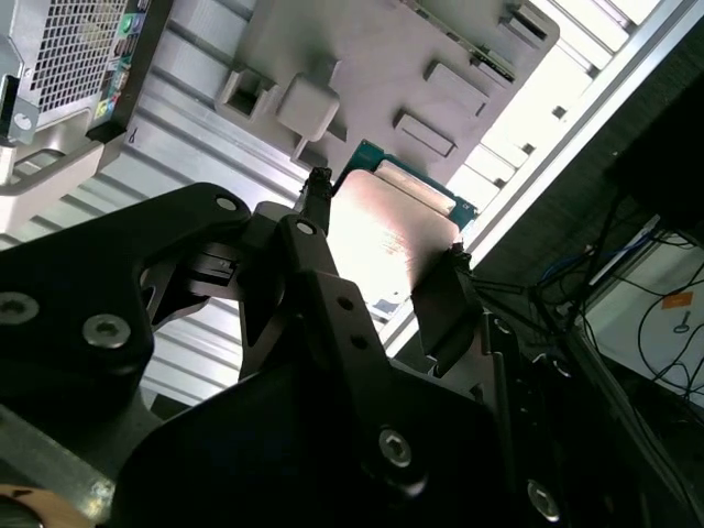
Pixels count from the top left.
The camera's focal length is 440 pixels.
(1) So how far away from us is point [160, 142] in this picture?
Solution: approx. 0.400 meters
(2) Of the two, point [239, 156] and point [560, 197], which is closest to the camera?
Solution: point [239, 156]
(3) Point [65, 344] is less than 0.027 meters from camera, true? Write 1 for yes and 0 for no.
Solution: 0
(4) How far from the camera would you say point [649, 310] is?
Solution: approx. 1.388 meters
(5) Find the depth of point [634, 122].
Solution: approx. 1.204 meters
(6) Compute the depth of point [227, 107] in camera coordinates.
Solution: approx. 0.340 meters
(7) Estimate the true distance between point [160, 142] and point [634, 122].
Solution: approx. 1.289 meters
